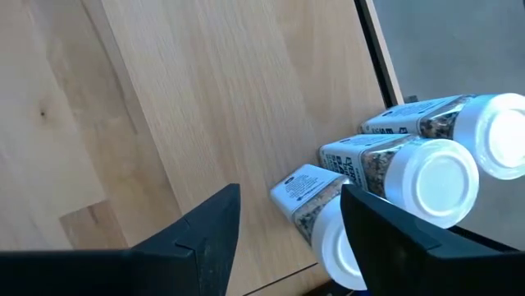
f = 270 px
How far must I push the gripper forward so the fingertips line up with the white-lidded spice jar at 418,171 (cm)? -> 1.9 centimeters
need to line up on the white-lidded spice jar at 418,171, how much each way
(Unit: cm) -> 6.2 centimeters right, then 0.1 centimeters up
